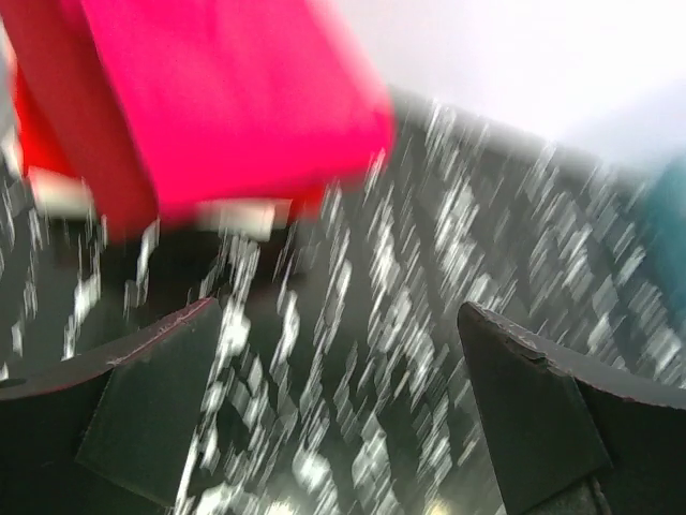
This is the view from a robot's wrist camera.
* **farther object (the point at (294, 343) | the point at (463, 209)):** The point at (463, 209)
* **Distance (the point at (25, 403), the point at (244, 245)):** 14.9 inches
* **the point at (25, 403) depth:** 2.4 inches
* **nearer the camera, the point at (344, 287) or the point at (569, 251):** The point at (344, 287)
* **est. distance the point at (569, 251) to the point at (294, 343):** 18.5 inches
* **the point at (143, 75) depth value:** 10.7 inches
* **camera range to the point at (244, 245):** 17.0 inches
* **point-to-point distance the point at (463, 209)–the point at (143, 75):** 17.4 inches
